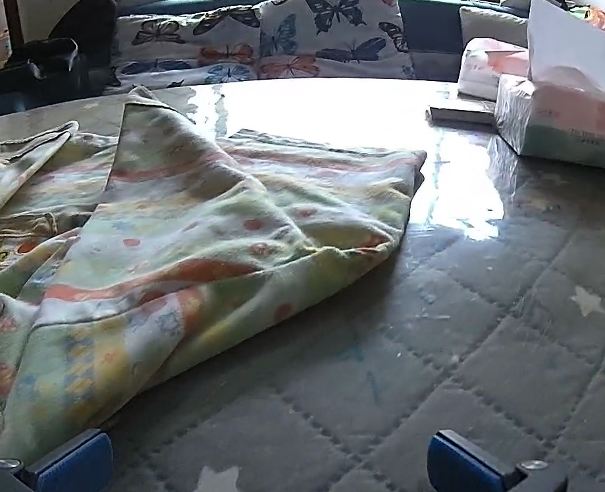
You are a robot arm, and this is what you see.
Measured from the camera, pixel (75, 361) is 156mm away.
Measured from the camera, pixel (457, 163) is 352mm away.
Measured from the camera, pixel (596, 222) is 287mm away.
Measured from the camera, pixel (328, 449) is 149mm away.
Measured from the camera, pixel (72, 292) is 191mm away.
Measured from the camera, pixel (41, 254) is 228mm away.
